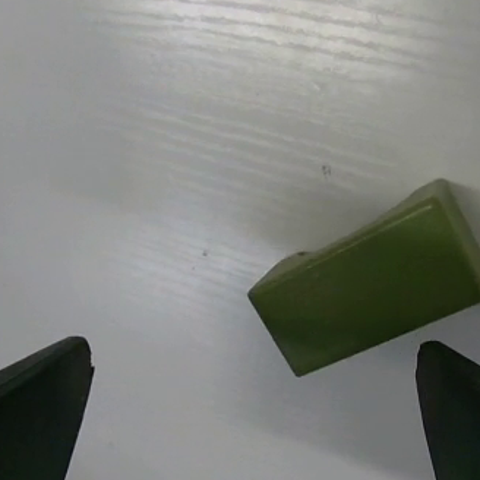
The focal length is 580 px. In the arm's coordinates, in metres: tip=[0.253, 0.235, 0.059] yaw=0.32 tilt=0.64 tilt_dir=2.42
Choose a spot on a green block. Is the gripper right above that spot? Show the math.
Green block: pixel (411, 268)
Spot straight below the gripper: (273, 327)
Error right in the image ~ 0.037 m
Error up in the image ~ 0.022 m
Image right, in the arm's axes = (cos(yaw), sin(yaw)) = (cos(0.32), sin(0.32)) = (0.949, 0.315)
Image up, in the arm's axes = (-sin(yaw), cos(yaw)) = (-0.315, 0.949)
Move = error right * image right + error up * image up = 0.037 * (0.949, 0.315) + 0.022 * (-0.315, 0.949) = (0.028, 0.033) m
Target = tip + move = (0.253, 0.235) + (0.028, 0.033) = (0.281, 0.268) m
Distance to move = sqrt(0.028**2 + 0.033**2) = 0.043 m
Lined up (within 0.02 m)? 0.043 >= 0.02, so no
